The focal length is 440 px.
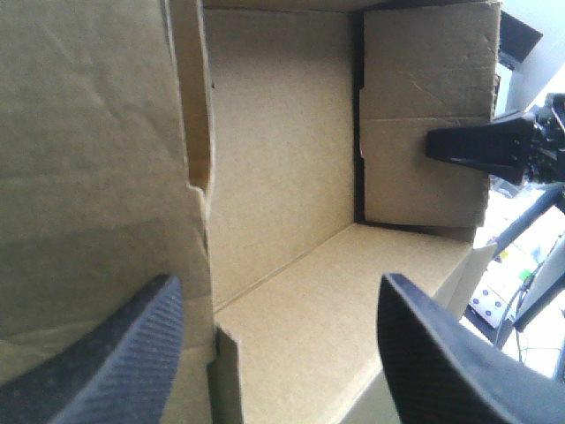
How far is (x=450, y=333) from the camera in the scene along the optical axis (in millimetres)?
86

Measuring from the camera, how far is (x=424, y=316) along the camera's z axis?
0.09 metres

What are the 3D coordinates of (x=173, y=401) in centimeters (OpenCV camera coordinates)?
(-3.1, 6.2, 12.9)

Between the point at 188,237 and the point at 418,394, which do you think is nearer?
the point at 418,394

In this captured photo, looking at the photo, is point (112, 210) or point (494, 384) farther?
point (112, 210)

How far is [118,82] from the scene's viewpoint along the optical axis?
0.10 meters

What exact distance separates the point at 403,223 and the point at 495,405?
0.28 m

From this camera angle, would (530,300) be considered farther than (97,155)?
Yes

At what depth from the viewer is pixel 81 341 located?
0.08 metres

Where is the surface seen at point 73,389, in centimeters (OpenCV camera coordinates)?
(-3.1, 3.0, 6.6)

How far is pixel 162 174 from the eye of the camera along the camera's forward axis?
110 millimetres

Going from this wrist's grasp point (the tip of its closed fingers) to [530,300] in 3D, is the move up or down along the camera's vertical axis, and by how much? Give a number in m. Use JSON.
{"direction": "down", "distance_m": 0.202}

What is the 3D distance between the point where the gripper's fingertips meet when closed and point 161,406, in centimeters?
3.9

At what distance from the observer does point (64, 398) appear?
64 mm

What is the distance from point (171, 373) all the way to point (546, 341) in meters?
1.11

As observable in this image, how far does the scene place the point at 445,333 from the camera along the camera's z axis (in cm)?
8.6

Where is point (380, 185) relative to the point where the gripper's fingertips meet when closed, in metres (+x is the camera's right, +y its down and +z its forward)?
(0.075, -0.036, 0.213)

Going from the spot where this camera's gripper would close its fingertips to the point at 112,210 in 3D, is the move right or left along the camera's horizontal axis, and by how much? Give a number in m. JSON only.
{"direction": "left", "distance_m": 0.042}

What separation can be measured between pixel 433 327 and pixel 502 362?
14 millimetres

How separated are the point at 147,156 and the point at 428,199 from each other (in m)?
0.26

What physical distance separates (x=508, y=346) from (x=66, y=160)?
105.2cm

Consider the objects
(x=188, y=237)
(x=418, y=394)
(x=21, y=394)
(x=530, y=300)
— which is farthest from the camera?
(x=530, y=300)

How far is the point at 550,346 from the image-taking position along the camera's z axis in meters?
0.97

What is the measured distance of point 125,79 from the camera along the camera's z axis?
99 mm

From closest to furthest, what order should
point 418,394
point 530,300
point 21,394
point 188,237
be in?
point 21,394, point 418,394, point 188,237, point 530,300

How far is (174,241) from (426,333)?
6.6cm

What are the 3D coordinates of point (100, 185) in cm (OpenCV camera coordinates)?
(-4.2, -0.1, 10.3)
